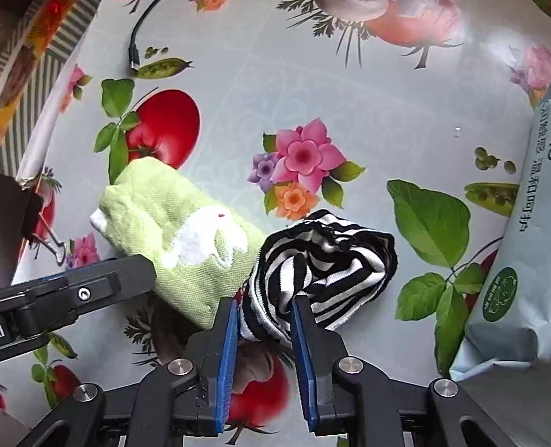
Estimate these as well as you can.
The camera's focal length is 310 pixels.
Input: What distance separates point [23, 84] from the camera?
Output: 30.2 centimetres
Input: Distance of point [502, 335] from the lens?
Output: 9.2 centimetres
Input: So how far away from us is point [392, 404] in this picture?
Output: 6.3 centimetres
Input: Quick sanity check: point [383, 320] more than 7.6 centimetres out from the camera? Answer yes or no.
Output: yes
